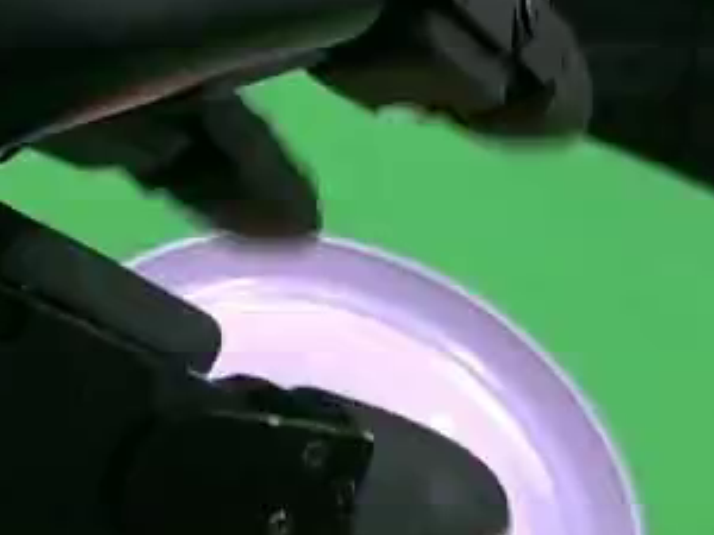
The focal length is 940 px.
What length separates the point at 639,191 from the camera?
571 mm

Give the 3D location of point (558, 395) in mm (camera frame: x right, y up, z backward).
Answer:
(75, -48, -347)

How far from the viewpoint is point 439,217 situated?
0.465 metres

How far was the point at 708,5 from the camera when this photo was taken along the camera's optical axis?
96.8cm

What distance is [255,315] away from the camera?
34.4cm

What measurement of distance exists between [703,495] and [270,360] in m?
0.184

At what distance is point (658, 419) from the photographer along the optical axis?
1.309ft

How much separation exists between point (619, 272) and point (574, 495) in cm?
18.8

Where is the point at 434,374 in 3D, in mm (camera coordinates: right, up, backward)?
(30, -41, -355)

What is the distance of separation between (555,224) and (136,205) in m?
0.226

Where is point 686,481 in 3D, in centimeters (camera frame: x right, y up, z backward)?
(13.4, -8.8, -37.4)

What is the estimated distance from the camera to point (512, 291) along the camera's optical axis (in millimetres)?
436

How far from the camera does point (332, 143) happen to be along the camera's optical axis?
483 millimetres

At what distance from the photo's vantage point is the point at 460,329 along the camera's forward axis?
0.365 m

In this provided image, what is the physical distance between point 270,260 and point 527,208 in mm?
199

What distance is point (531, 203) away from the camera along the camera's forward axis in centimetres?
51.1
